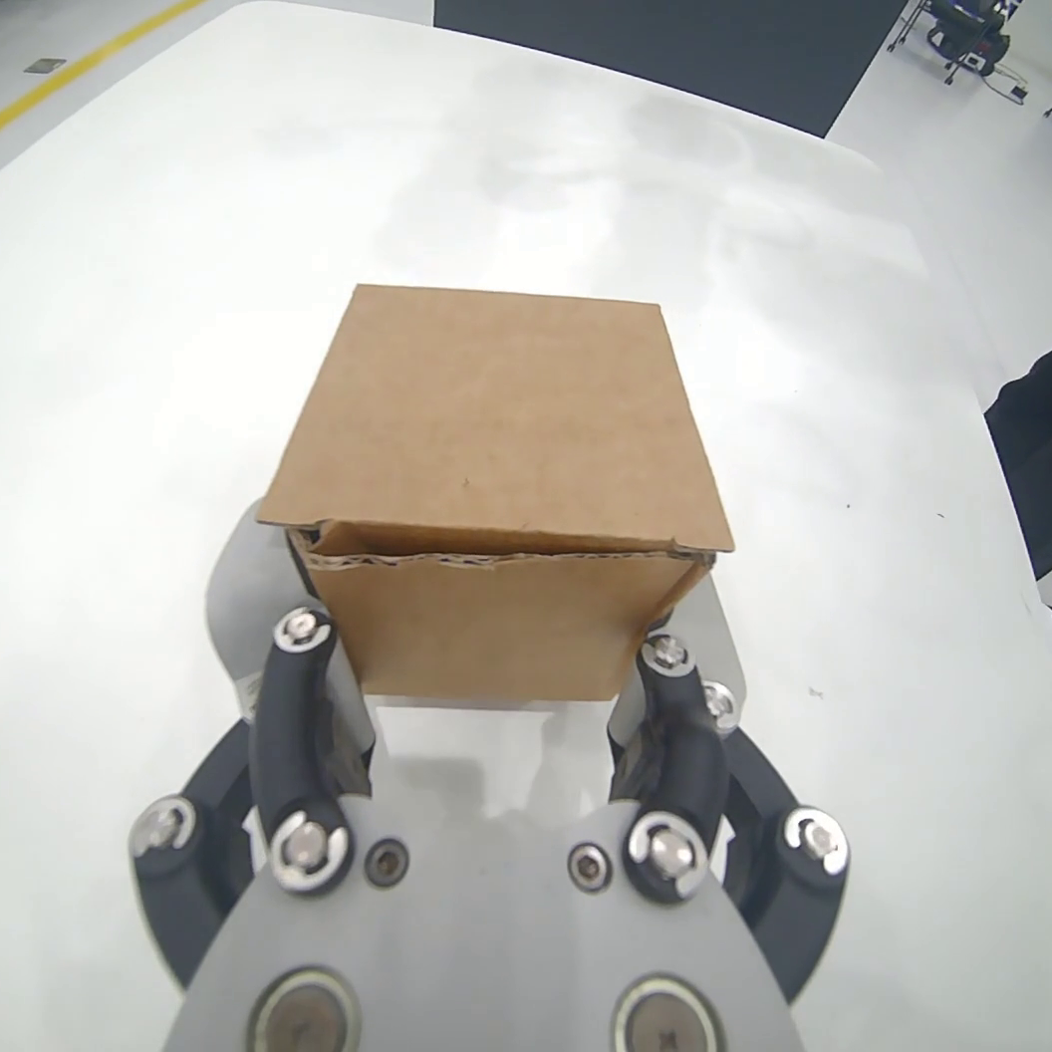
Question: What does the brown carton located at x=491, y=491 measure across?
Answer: About 81 mm.

